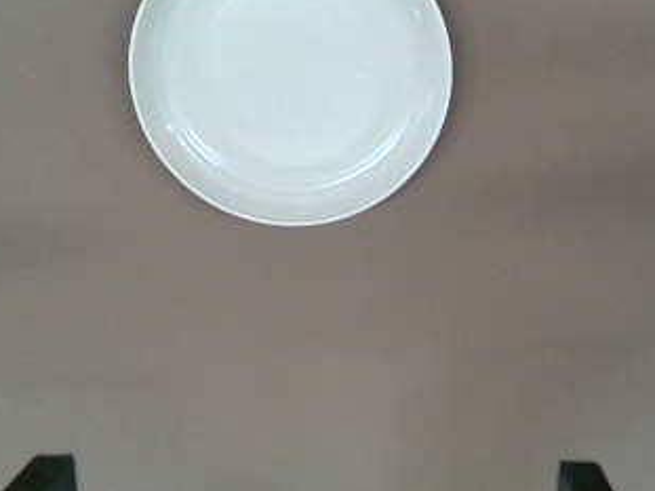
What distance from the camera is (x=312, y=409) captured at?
634mm

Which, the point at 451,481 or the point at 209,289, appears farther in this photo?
the point at 451,481

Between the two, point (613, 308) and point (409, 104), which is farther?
point (613, 308)

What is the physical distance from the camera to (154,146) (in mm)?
517

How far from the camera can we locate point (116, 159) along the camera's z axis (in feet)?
1.806

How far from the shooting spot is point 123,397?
63.4cm

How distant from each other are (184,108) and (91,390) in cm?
23.9

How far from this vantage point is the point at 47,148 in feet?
1.800

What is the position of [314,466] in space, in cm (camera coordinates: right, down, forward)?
(-0.9, 17.3, 65.9)

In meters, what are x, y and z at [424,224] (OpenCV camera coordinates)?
(0.068, -0.015, 0.565)

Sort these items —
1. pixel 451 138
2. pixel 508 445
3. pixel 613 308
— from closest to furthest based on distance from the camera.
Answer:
pixel 451 138 → pixel 613 308 → pixel 508 445

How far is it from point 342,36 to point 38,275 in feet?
0.897

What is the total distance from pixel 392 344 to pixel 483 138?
17.0 centimetres

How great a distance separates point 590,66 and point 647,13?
0.157 feet

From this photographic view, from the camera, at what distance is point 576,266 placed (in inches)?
22.71

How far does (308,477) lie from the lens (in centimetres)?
66.3

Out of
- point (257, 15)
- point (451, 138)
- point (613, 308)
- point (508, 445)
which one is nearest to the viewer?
point (257, 15)

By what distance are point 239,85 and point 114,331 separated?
0.691ft

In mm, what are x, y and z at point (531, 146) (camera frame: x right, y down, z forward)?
(138, -67, 539)

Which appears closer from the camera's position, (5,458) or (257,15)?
(257,15)

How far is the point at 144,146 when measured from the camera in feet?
1.792

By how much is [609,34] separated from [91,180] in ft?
1.166

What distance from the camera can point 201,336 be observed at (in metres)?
0.608
